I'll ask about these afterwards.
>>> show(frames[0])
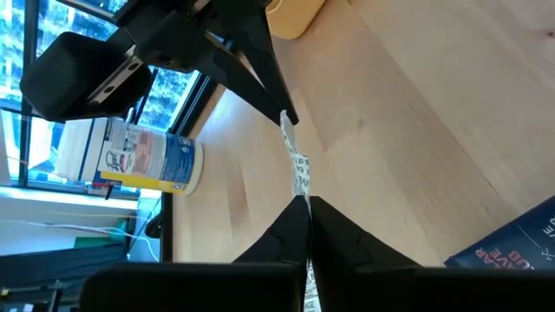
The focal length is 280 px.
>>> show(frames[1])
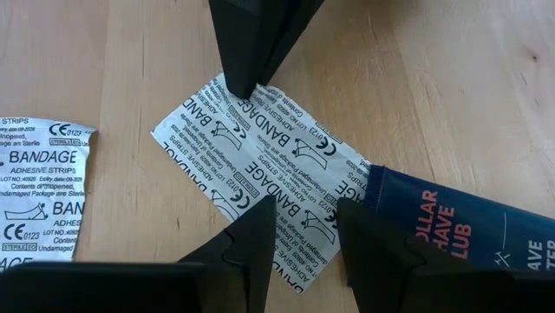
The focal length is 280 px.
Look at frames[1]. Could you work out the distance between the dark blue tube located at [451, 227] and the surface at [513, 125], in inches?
Straight line: 2.5 inches.
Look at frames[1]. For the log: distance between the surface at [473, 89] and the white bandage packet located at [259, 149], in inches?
3.9 inches or so.
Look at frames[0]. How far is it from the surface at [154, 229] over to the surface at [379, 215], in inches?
Straight line: 21.5 inches.
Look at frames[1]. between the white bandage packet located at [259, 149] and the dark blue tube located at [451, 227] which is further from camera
The white bandage packet is deeper.
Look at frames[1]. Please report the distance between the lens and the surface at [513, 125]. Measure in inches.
Depth: 4.7 inches.
